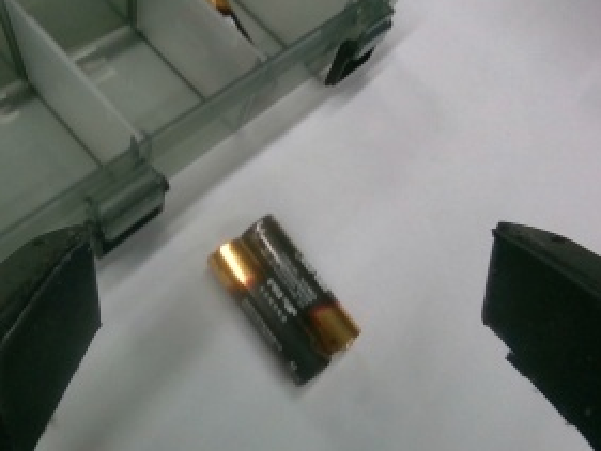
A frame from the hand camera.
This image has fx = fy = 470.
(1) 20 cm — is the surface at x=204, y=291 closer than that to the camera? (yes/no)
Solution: Yes
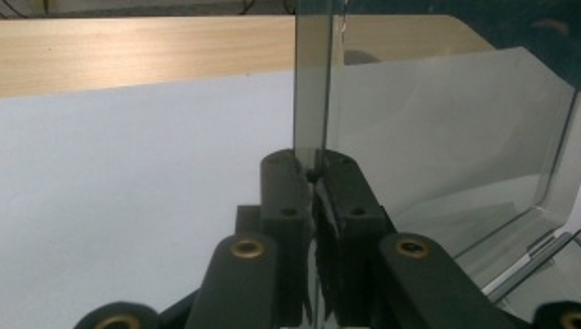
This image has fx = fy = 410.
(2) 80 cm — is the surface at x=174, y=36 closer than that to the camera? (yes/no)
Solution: Yes
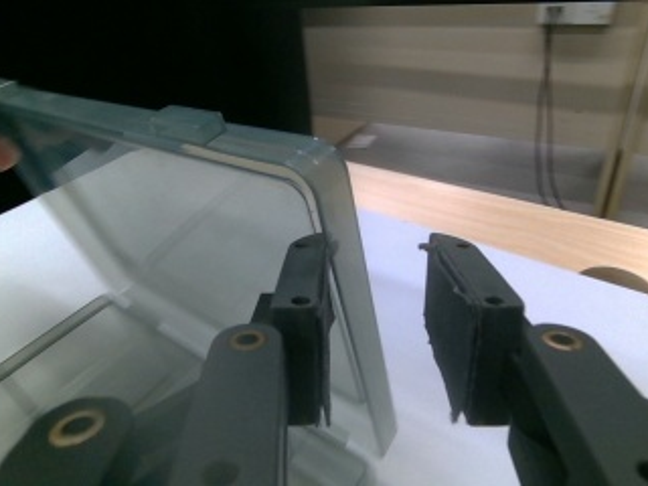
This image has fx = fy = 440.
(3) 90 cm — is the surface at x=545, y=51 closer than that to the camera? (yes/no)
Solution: No
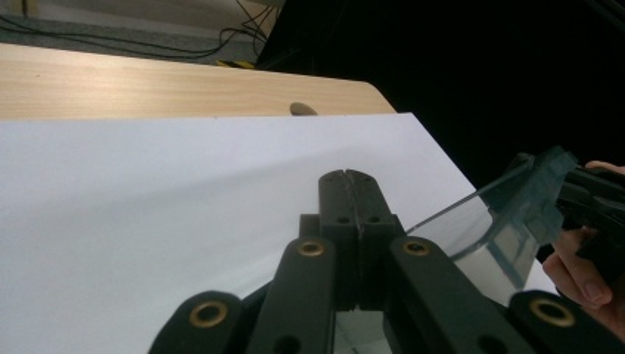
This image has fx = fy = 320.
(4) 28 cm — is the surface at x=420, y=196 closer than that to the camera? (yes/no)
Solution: No
